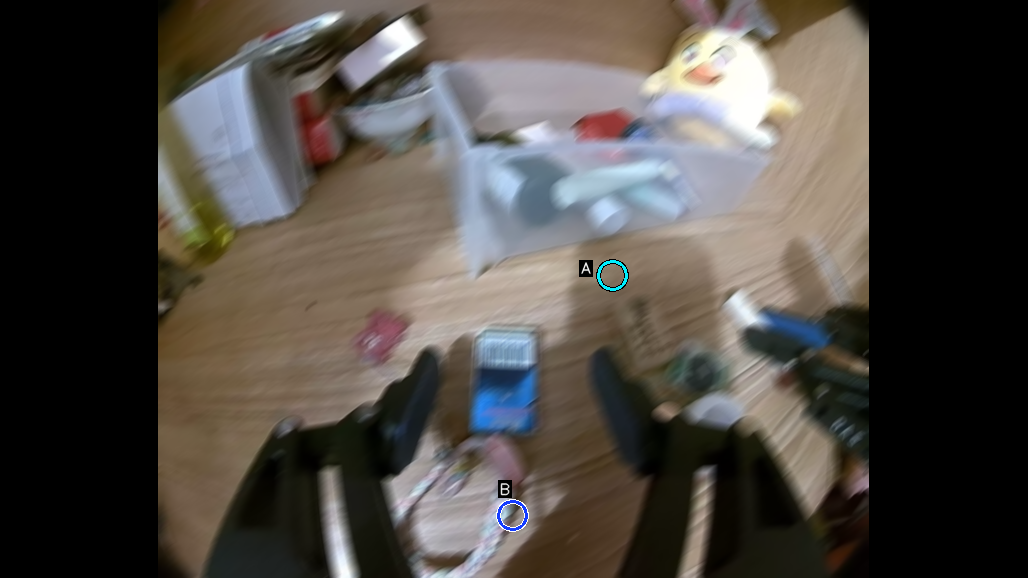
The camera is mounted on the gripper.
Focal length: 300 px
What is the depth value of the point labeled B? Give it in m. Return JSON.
{"value_m": 0.096}

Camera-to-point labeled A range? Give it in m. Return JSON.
{"value_m": 0.169}

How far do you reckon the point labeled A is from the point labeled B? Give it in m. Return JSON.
{"value_m": 0.139}

